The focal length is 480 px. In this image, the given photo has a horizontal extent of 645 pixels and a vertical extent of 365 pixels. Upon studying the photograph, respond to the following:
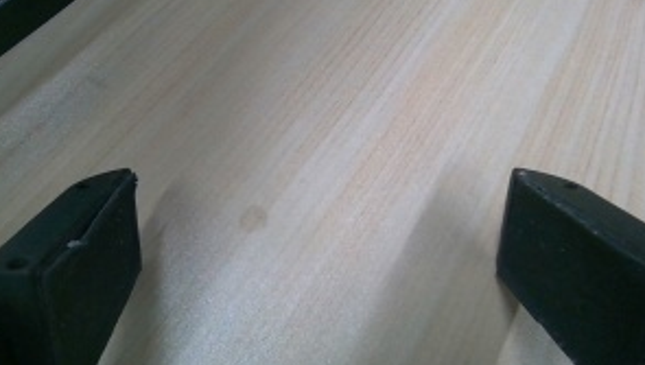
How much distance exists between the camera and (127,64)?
0.124 m

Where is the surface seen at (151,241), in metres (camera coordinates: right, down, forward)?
(-0.038, 0.013, 0.102)

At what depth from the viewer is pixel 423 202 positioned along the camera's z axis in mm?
114

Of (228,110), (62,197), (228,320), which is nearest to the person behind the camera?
(62,197)

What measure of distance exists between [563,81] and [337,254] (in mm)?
82

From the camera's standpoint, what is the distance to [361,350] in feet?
0.320

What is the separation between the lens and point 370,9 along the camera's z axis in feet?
0.465

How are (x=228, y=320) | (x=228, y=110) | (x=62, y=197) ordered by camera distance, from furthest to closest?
(x=228, y=110) → (x=228, y=320) → (x=62, y=197)

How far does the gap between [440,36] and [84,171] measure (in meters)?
0.104

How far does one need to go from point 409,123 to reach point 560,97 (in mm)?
43

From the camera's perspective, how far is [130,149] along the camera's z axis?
112 millimetres

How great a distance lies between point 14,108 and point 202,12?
58mm

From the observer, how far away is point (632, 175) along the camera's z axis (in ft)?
0.406

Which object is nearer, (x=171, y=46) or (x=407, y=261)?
(x=407, y=261)

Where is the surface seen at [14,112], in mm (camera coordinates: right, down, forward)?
(-79, -18, 113)

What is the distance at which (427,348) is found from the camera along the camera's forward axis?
99 mm

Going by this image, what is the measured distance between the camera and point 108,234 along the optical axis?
0.241 feet

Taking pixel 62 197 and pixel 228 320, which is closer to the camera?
pixel 62 197

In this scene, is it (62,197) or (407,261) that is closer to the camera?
(62,197)

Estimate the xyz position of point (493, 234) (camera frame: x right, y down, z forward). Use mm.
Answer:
(38, 12, 112)

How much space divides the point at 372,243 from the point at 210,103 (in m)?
0.054

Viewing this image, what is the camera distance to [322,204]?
11.1 cm

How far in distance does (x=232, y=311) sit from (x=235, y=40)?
75mm
